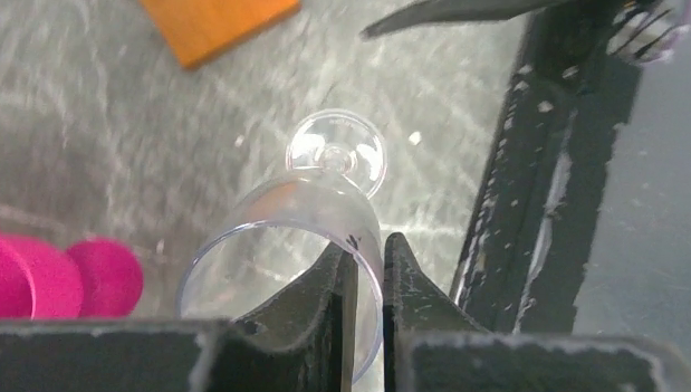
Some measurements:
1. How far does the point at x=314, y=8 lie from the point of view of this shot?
roughly 456mm
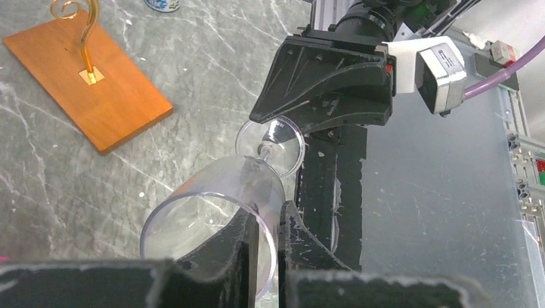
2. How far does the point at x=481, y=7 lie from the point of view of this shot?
roughly 922mm
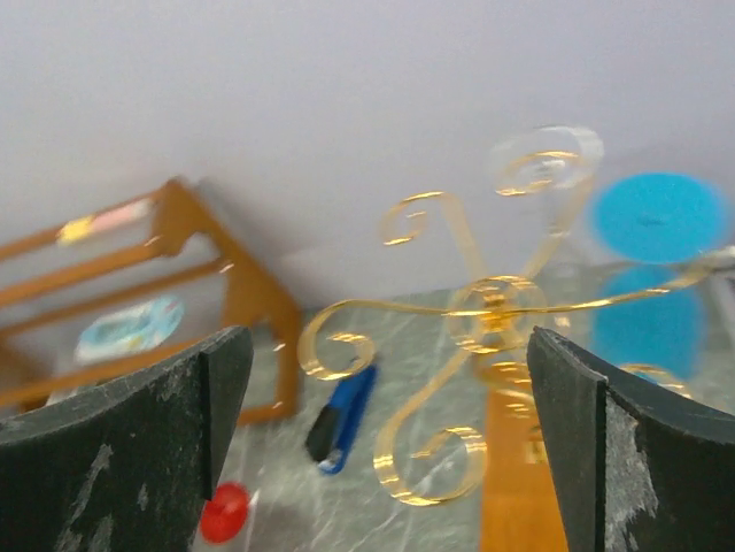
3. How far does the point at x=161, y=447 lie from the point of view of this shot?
roughly 100mm
